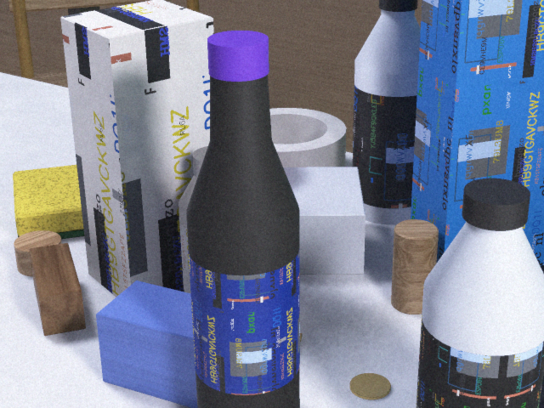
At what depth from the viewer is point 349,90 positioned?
3447 mm

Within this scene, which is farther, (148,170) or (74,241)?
(74,241)

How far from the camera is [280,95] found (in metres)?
3.407

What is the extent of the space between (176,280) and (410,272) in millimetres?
168

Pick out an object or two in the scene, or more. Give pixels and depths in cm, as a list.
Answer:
- block [57, 289]: 65.0 cm

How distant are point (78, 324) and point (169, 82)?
176mm

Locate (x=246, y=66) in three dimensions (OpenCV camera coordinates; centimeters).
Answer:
(-1.2, -6.6, 46.4)

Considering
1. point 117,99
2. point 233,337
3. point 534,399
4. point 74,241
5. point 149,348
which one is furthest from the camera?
point 74,241

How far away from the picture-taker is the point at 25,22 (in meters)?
2.086

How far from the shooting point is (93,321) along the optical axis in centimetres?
67.2

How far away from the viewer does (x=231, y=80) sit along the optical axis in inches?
18.39

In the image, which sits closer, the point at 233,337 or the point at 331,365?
the point at 233,337

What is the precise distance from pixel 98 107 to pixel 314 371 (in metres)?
0.223

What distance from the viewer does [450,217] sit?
655 millimetres

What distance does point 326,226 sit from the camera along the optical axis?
0.710m

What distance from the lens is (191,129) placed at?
660 mm

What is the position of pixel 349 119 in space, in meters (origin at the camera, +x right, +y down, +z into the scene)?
(0.256, -0.278, 3.182)

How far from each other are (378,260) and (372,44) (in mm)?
169
